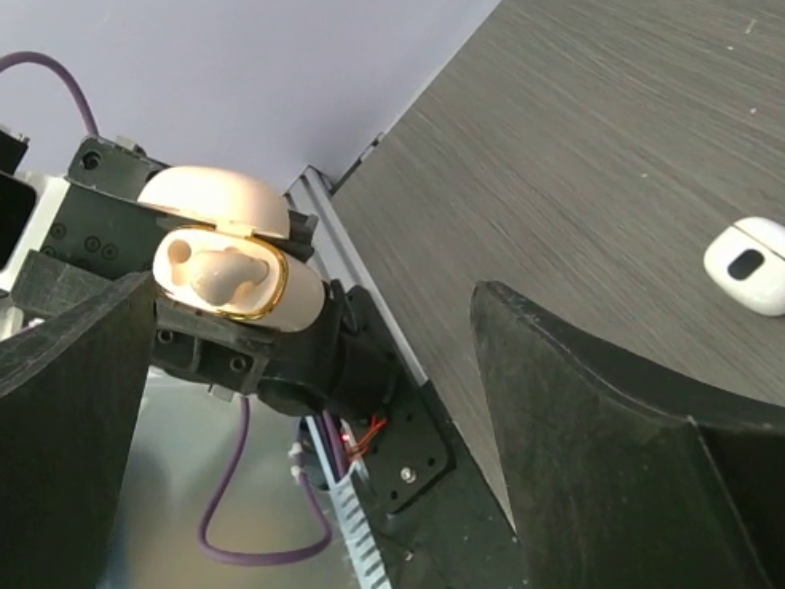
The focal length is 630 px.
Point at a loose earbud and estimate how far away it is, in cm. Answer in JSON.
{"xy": [220, 273], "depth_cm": 16.1}
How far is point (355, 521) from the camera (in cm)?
47.8
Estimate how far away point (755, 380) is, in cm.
32.5
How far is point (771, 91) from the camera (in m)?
0.382
